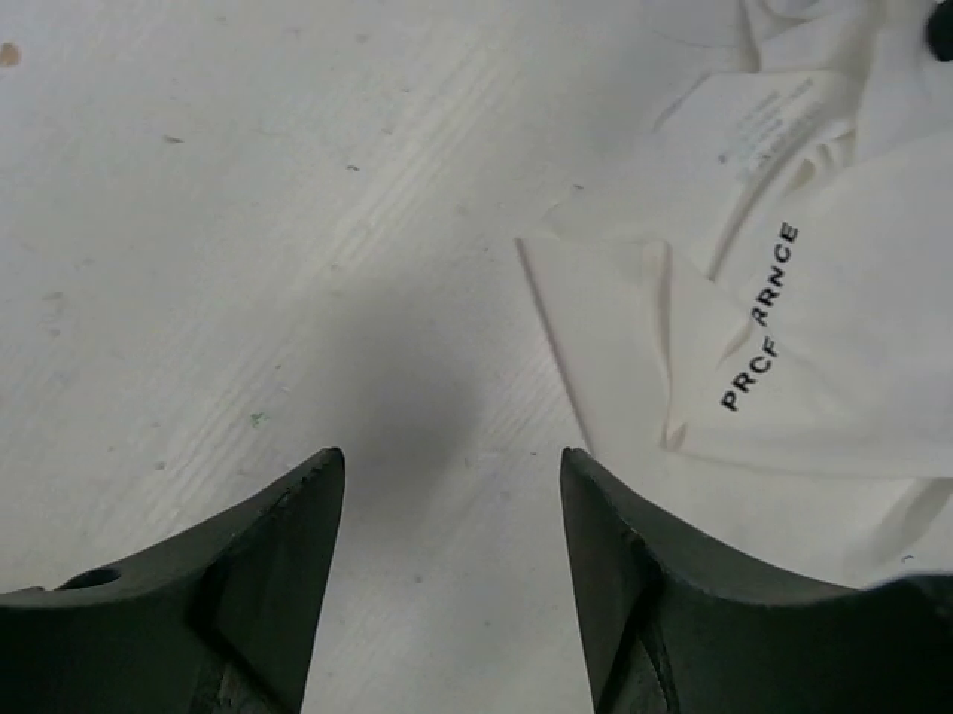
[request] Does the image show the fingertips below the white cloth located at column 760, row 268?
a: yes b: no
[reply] a
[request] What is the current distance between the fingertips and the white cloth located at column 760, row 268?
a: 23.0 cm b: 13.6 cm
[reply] b
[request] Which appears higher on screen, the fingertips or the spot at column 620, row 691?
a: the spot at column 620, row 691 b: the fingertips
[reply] b
